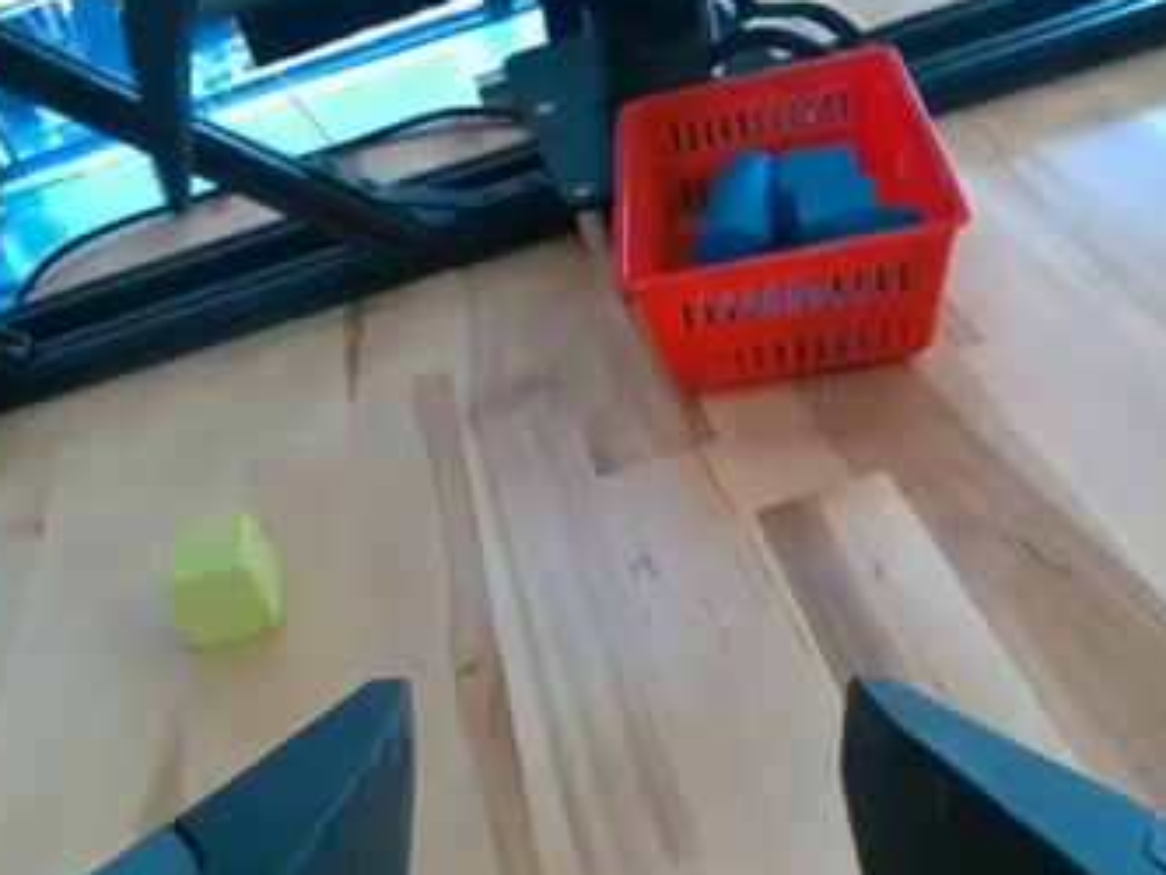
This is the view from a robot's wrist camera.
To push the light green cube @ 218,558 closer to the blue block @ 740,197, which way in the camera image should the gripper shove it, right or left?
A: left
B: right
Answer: B: right
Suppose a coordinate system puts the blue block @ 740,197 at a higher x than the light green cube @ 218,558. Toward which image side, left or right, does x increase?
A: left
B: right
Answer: B: right
